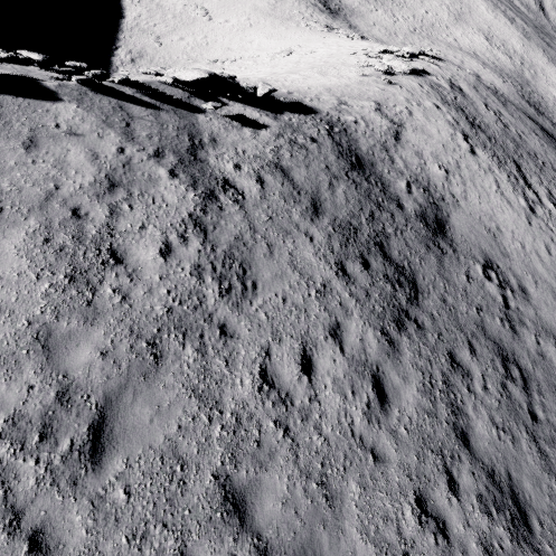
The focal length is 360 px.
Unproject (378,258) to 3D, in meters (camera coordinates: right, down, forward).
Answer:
(3.21, -0.63, 11.20)

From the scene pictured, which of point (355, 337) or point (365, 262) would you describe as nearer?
point (355, 337)

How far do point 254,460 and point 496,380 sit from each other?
776cm

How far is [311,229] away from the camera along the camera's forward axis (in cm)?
1066

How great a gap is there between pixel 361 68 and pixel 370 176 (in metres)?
18.4

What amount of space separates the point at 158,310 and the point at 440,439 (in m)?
7.09

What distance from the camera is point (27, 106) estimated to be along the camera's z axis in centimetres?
915

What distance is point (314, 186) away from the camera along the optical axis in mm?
11937

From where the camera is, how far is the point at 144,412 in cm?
635

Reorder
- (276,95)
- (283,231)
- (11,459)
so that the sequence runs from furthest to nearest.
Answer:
1. (276,95)
2. (283,231)
3. (11,459)

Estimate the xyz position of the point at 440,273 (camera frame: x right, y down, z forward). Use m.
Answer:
(5.63, -0.18, 12.15)

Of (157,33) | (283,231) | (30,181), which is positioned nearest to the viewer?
(30,181)

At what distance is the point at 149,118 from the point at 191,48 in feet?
147

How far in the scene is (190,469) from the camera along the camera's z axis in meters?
6.18

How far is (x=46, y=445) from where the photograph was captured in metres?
5.59

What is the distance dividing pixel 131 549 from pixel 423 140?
19493 millimetres

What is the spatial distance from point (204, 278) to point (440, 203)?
11.4 m

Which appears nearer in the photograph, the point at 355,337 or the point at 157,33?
the point at 355,337

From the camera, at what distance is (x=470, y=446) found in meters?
8.74

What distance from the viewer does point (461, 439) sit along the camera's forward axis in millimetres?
8751

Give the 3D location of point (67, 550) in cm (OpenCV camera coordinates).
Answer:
(-279, 362, 511)

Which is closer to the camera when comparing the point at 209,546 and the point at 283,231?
the point at 209,546

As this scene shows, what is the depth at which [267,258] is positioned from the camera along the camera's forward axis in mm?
9334
